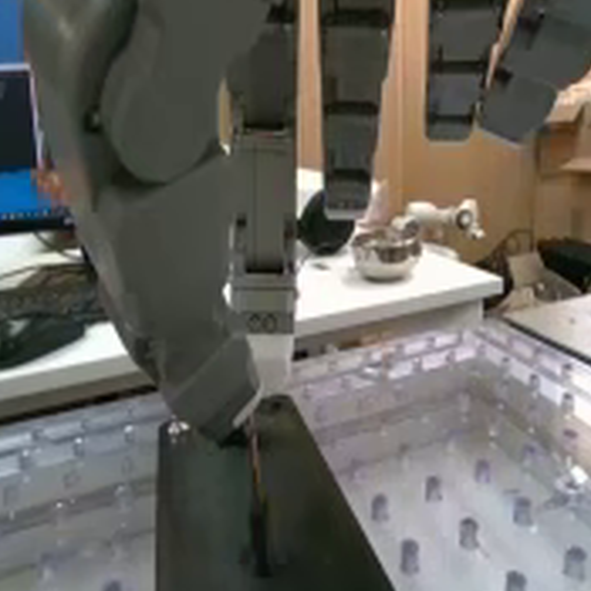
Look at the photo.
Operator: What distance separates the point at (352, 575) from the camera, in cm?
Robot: Looks like 14.3 cm.
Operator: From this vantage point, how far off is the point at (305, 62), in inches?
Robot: Its depth is about 96.5 in.
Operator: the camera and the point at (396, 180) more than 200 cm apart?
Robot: Yes.
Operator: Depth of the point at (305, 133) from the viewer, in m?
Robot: Approximately 2.510 m.
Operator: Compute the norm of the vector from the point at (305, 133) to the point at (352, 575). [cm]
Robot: About 247.7 cm, straight-line.
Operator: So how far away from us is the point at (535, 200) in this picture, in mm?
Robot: Somewhere near 3100 mm.
